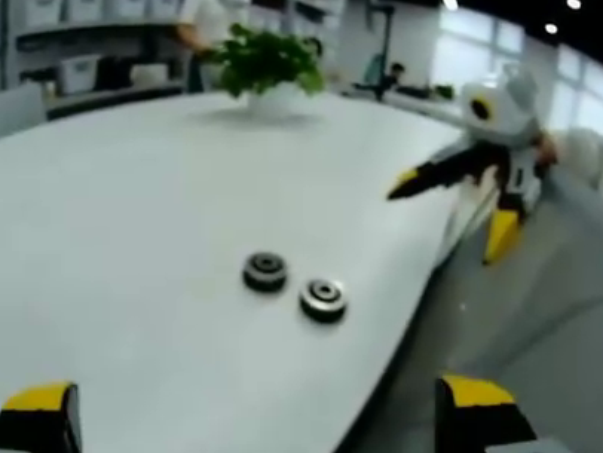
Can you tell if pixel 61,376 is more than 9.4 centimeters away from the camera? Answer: Yes.
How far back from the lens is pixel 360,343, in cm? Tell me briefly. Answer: 25.1 centimeters or so.
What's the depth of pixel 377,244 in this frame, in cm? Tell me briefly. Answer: Somewhere near 39.6 centimeters.
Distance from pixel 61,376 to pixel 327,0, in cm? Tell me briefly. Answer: approx 476.3 centimeters
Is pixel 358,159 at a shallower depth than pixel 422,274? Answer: No.
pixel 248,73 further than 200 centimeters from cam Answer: No.
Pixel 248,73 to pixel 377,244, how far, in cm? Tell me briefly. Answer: Straight line: 68.2 centimeters.
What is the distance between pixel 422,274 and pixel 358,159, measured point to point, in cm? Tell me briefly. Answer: About 40.8 centimeters apart.
